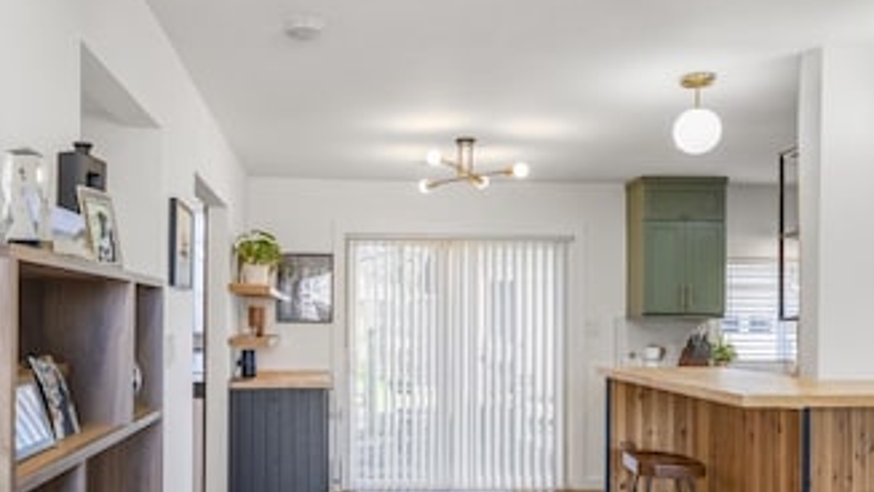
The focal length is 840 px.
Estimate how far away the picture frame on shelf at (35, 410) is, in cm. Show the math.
Edges: (24, 370), (48, 448)
Physical size ~ 13.0 cm
Apparent size = sqrt((48 - 24)**2 + (448 - 370)**2) = 82 px
Depth = focal length * physical size / apparent size = 840 * 13.0 / 82 = 133.2 cm
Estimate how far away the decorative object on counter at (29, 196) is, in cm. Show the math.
Edges: (22, 147), (29, 244)
Physical size ~ 15.3 cm
Apparent size = sqrt((29 - 22)**2 + (244 - 147)**2) = 97 px
Depth = focal length * physical size / apparent size = 840 * 15.3 / 97 = 132.5 cm
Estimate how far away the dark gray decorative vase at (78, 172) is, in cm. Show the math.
Edges: (79, 140), (79, 211)
Physical size ~ 16.8 cm
Apparent size = 211 - 140 = 71 px
Depth = focal length * physical size / apparent size = 840 * 16.8 / 71 = 198.8 cm
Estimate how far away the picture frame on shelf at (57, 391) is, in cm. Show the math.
Edges: (43, 354), (73, 435)
Physical size ~ 14.9 cm
Apparent size = sqrt((73 - 43)**2 + (435 - 354)**2) = 86 px
Depth = focal length * physical size / apparent size = 840 * 14.9 / 86 = 145.5 cm
